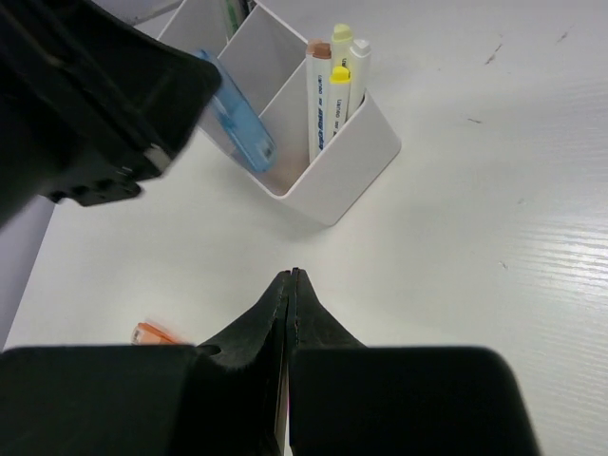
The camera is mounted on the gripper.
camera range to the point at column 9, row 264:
23.3 inches
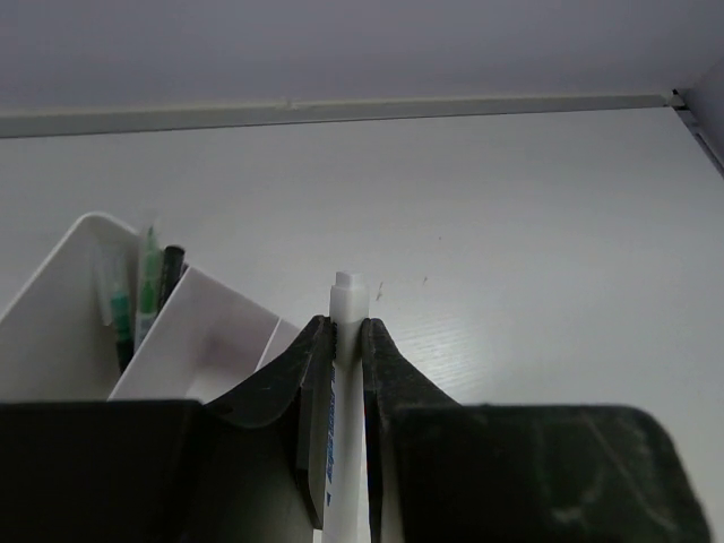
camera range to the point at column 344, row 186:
16.1 inches
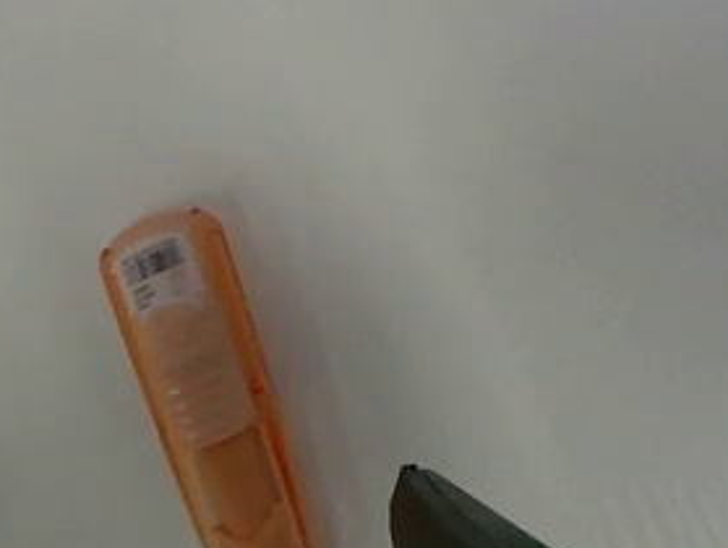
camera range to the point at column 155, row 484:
8.4 inches
